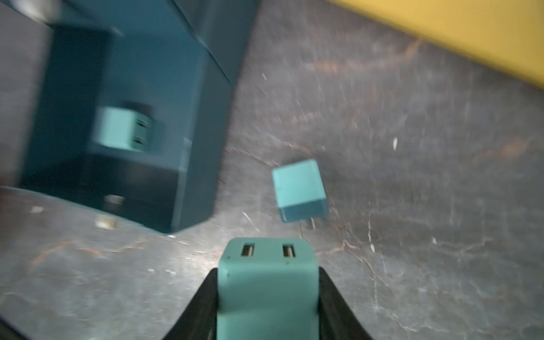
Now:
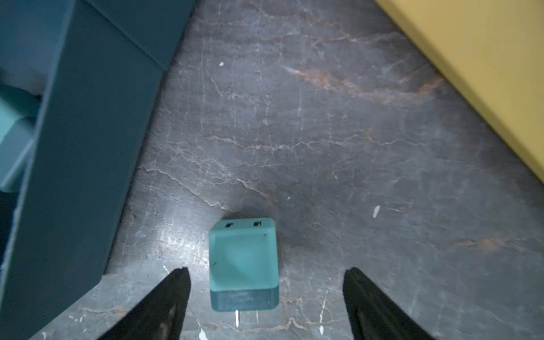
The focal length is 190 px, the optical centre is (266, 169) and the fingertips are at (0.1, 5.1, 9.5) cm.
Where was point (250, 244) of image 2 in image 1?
[301, 173]
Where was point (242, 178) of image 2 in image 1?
[288, 142]
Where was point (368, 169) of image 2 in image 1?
[380, 114]
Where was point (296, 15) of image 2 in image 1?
[305, 33]
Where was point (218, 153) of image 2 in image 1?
[270, 129]
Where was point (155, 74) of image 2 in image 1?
[229, 88]
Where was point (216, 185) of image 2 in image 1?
[271, 151]
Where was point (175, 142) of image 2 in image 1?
[241, 129]
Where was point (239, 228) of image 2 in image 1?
[292, 165]
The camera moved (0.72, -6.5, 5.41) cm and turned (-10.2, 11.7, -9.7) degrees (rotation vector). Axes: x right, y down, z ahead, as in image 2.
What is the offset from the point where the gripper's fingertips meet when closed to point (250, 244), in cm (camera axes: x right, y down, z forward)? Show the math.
Match in image 1: (301, 173)
Lens distortion: small
Corrected for the turn = (301, 173) rotated by (10.2, -11.7, 9.7) degrees = (264, 142)
Shift in y = 142 - 244 = -102 px
Pixels from centre = 142 - 169 = -27 px
Depth = (focal length * move down - pixels from centre * move ahead) / shift = (190 * (-6.5) - (-27) * 5.41) / (-102) = (-1235 - (-146.07)) / (-102) = -1088.93 / (-102) = 10.7 cm
Right of the camera: about -0.9 cm
Down from the camera: about 3.9 cm
From the fingertips = (right, down, depth) - fingertips = (-0.9, 3.9, 10.7) - (0.1, 5.1, 9.5) = (-1.0, -1.2, 1.2) cm
Is that point where the fingertips would close? no
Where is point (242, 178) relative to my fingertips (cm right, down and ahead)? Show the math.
Match in image 1: (288, 142)
Lens distortion: small
Corrected for the turn = (288, 142) rotated by (10.2, -11.7, 9.7) degrees = (257, 107)
Shift in y = 107 - 178 = -71 px
Pixels from centre = 107 - 169 = -62 px
Depth = (focal length * move down - pixels from centre * move ahead) / shift = (190 * (-6.5) - (-62) * 5.41) / (-71) = (-1235 - (-335.42)) / (-71) = -899.58 / (-71) = 12.7 cm
Right of the camera = (x - centre x) * depth / focal length = (242 - 266) * 12.7 / 190 = -1.6 cm
Down from the camera = (y - centre y) * depth / focal length = (178 - 169) * 12.7 / 190 = 0.6 cm
From the fingertips = (right, down, depth) - fingertips = (-1.6, 0.6, 12.7) - (0.1, 5.1, 9.5) = (-1.7, -4.5, 3.2) cm
Is that point where the fingertips would close? no
